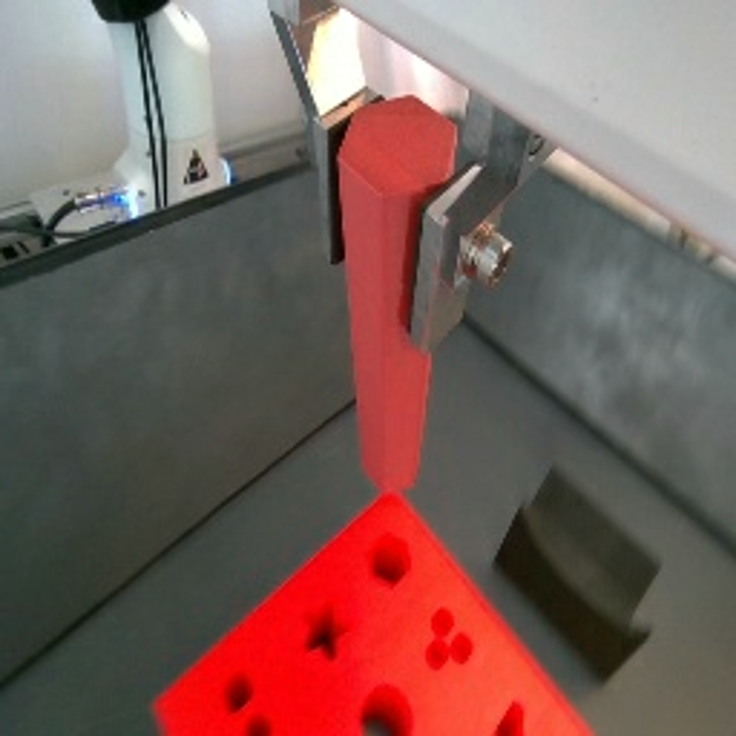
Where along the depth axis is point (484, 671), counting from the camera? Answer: 34.2 centimetres.
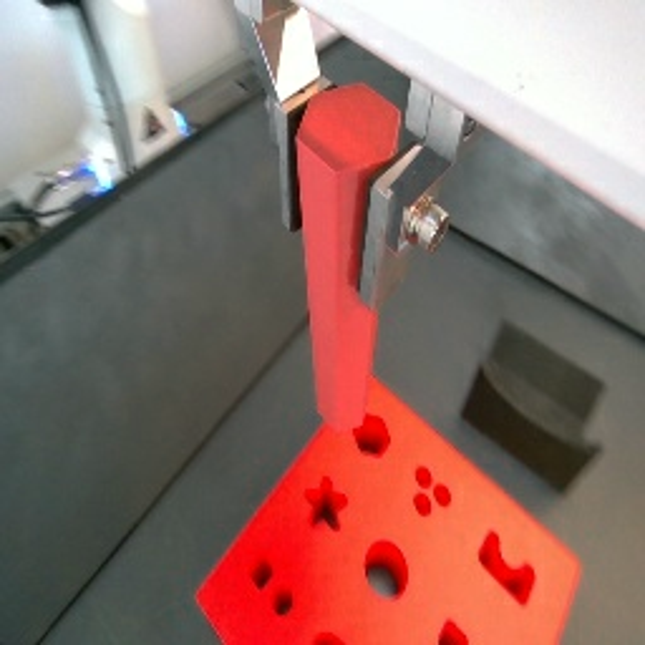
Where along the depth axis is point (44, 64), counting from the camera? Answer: 73.8 centimetres.
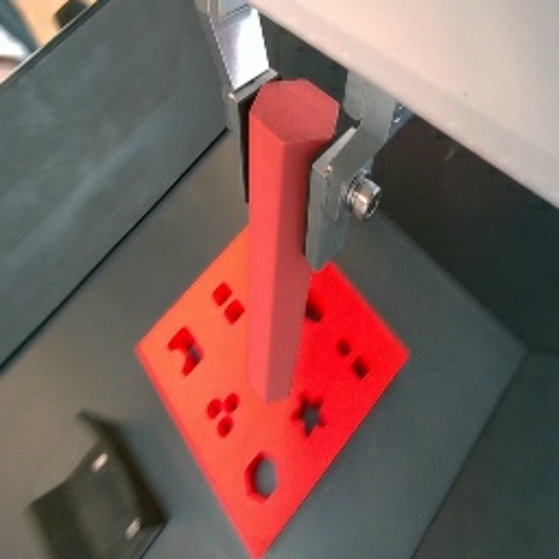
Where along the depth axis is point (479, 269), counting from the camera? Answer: 41.8 centimetres.
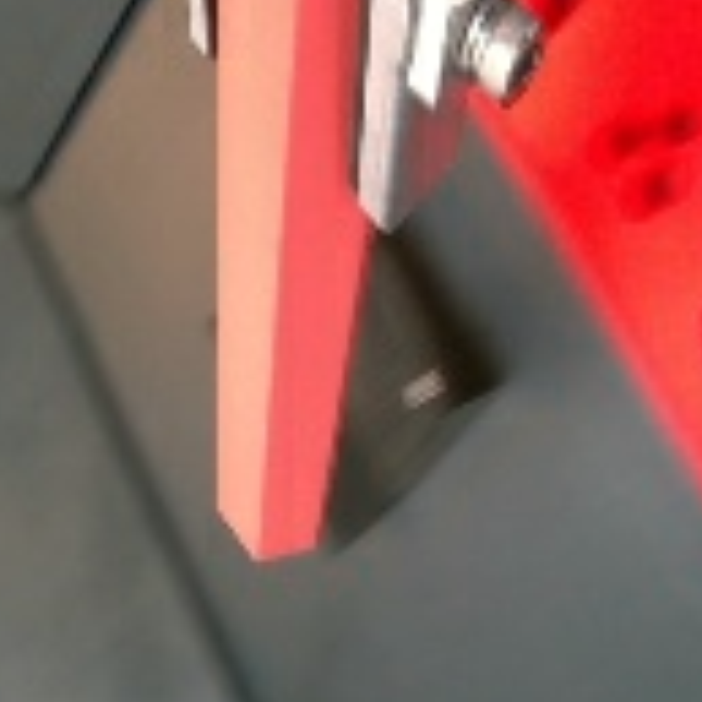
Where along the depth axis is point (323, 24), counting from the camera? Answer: 12.5 centimetres.
